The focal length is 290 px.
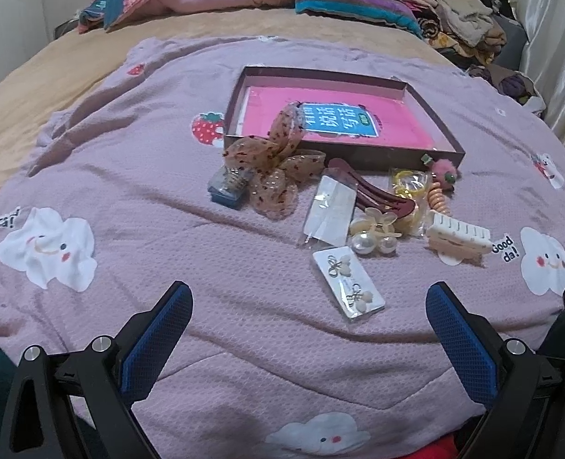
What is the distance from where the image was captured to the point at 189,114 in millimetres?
366

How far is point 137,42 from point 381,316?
39.05 inches

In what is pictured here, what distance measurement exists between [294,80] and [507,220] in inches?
15.81

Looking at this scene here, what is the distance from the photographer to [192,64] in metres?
0.485

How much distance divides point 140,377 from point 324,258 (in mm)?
180

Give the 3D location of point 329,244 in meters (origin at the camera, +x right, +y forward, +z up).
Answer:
(0.042, 0.255, -0.014)

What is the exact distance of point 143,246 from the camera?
23.7cm

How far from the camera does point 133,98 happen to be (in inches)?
14.62

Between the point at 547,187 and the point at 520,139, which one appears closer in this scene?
the point at 547,187

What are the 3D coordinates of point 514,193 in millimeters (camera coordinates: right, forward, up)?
(338, 313, 46)

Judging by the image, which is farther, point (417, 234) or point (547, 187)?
point (547, 187)

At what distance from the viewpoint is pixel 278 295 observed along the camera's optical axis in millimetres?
218

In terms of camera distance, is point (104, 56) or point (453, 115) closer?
point (453, 115)

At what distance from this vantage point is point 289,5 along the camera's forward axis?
1069 mm

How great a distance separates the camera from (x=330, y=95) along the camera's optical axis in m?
0.443

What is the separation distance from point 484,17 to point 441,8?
0.341 m

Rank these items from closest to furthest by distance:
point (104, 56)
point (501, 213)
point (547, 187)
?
point (501, 213)
point (547, 187)
point (104, 56)

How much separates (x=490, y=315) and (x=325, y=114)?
34.1 cm

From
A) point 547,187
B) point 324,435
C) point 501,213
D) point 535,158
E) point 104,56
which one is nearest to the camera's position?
point 324,435

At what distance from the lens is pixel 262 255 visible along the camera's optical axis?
0.793ft

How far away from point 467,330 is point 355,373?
13.6 cm

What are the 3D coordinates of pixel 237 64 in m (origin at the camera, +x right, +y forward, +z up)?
(-0.096, 0.492, 0.324)

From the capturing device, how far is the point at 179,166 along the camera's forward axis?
0.305 metres
